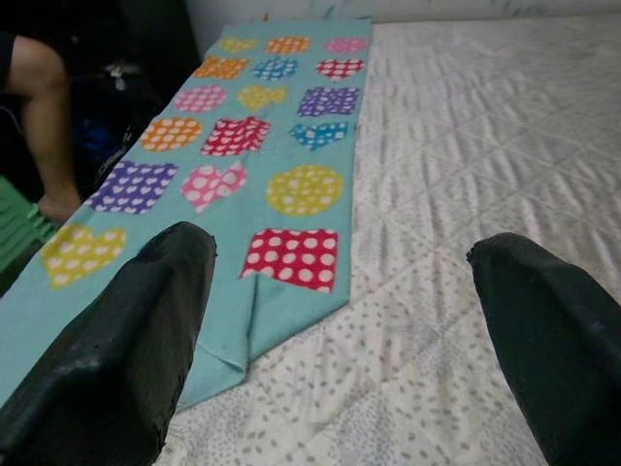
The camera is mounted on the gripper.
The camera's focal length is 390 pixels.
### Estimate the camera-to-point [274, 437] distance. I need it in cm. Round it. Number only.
40

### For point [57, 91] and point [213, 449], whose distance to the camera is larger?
point [57, 91]

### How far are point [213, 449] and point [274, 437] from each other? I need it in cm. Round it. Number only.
6

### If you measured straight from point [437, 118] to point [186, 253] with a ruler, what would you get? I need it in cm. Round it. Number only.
82

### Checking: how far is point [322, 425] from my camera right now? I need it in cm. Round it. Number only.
41

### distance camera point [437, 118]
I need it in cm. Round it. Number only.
81

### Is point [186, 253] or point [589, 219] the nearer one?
point [186, 253]

